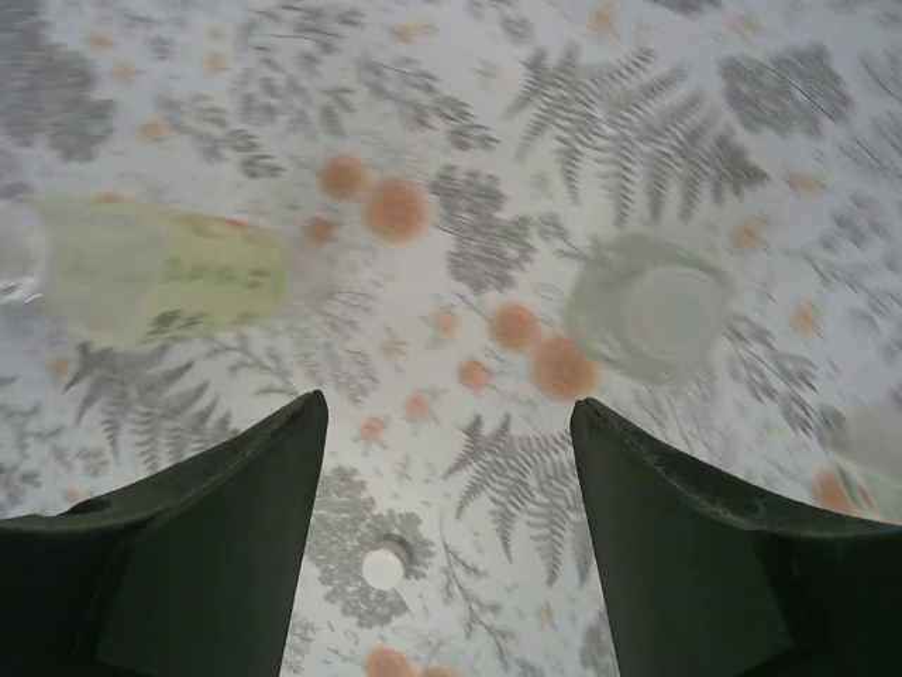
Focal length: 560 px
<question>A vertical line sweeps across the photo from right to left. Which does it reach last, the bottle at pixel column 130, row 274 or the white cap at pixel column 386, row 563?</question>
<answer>The bottle</answer>
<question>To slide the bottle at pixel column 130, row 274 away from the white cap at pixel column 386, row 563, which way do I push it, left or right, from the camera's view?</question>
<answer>Left</answer>
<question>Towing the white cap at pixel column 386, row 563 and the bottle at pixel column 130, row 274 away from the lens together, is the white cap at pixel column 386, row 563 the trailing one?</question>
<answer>No</answer>
